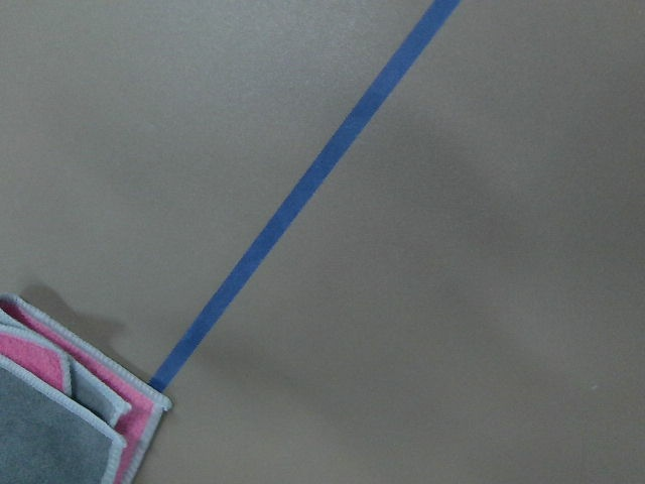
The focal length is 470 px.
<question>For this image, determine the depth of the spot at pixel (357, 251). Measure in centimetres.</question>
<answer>24 cm</answer>
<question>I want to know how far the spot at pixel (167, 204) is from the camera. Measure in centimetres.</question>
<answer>26 cm</answer>
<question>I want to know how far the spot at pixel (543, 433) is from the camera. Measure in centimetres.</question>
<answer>22 cm</answer>
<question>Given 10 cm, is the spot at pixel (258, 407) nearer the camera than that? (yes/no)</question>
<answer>no</answer>
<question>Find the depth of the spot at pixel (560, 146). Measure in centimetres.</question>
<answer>21 cm</answer>
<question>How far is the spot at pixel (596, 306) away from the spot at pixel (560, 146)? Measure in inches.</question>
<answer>3 in</answer>
